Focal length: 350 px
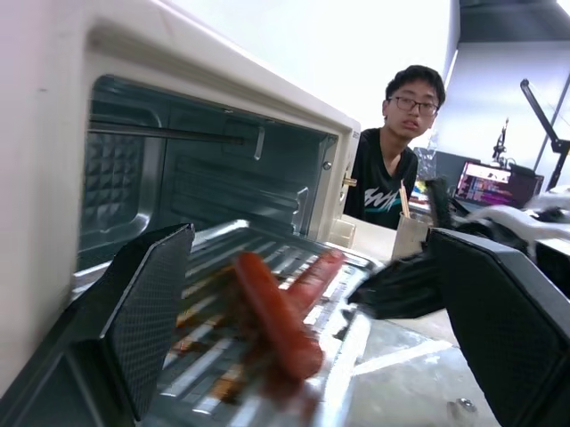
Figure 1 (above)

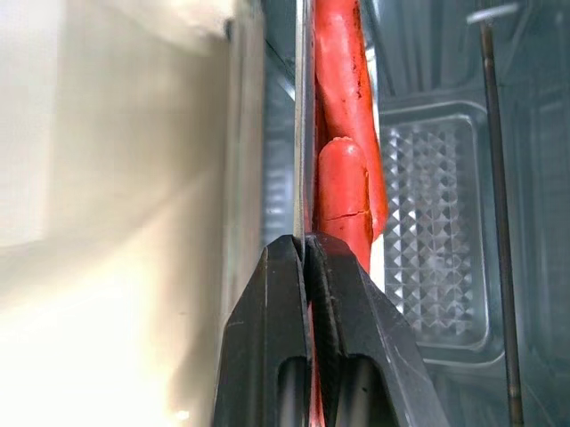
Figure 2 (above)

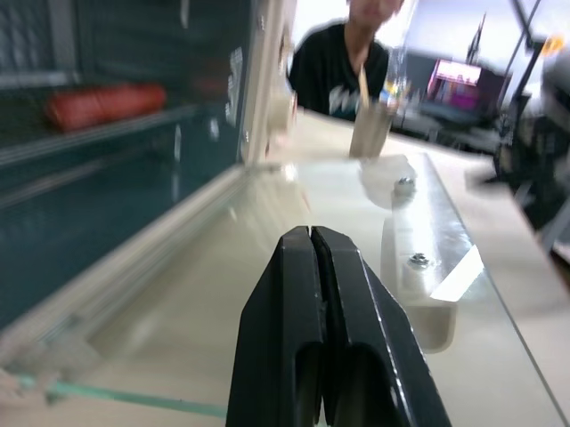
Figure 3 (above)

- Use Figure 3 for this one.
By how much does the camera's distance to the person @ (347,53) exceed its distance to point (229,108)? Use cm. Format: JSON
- {"estimate_cm": 69.1}
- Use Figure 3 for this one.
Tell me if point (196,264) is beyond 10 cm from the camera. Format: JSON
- {"estimate": true}
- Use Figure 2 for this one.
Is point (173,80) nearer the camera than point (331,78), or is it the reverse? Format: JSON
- {"estimate": "point (331,78)"}
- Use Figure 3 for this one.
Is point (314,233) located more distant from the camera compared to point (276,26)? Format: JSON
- {"estimate": false}
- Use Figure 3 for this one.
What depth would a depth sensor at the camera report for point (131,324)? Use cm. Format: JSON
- {"estimate_cm": 18.9}
